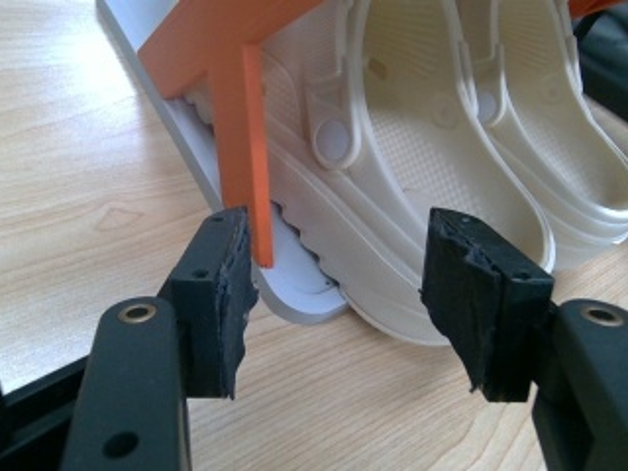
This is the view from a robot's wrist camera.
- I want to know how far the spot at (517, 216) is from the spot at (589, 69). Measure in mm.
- Around 238 millimetres.
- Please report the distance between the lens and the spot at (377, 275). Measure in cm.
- Around 17.1 centimetres.
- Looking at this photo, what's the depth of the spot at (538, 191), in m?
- About 0.217 metres from the camera.
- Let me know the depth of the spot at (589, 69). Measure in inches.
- 13.7 inches from the camera.
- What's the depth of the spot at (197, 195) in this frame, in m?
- About 0.212 metres.
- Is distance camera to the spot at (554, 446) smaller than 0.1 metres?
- yes
